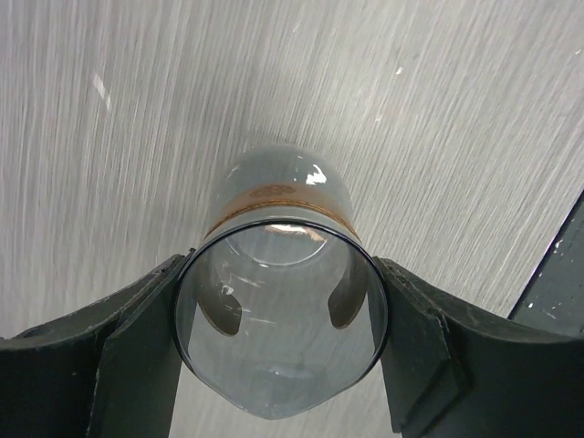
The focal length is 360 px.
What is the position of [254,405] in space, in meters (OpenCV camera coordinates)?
(-0.014, 0.067, 0.129)

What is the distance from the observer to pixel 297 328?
0.497ft

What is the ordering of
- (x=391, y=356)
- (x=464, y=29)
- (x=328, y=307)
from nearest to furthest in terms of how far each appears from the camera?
1. (x=391, y=356)
2. (x=328, y=307)
3. (x=464, y=29)

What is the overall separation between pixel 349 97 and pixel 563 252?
0.22 metres

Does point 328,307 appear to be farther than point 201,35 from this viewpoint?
No

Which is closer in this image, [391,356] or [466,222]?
[391,356]

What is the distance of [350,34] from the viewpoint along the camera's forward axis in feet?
0.81

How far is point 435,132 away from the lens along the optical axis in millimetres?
266

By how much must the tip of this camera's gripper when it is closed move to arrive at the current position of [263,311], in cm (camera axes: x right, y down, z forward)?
(-1.0, 2.2, 0.9)

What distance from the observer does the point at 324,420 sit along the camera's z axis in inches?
13.91

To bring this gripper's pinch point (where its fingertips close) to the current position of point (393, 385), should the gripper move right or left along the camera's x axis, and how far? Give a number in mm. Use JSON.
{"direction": "right", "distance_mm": 36}

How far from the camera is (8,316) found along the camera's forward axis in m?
0.32

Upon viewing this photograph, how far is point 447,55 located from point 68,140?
0.933 ft

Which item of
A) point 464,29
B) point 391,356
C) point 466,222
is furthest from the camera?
point 466,222

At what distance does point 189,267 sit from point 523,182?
0.27 meters

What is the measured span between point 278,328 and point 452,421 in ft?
0.27

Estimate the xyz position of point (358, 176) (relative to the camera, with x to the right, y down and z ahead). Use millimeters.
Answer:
(50, -34, 276)

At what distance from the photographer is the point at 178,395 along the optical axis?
0.34 m

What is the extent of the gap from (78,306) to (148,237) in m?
0.10

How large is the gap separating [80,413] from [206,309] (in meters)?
0.07

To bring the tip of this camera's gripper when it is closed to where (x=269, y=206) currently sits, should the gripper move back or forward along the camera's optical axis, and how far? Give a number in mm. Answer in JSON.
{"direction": "back", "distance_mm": 25}

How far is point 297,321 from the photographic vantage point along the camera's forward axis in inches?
6.07

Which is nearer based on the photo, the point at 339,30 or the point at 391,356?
the point at 391,356

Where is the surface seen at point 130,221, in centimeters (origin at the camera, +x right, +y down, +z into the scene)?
(-13.1, 0.0, 28.9)

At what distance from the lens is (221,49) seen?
0.816 ft

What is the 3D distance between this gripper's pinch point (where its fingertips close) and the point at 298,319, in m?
0.03

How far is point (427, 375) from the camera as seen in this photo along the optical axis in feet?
0.29
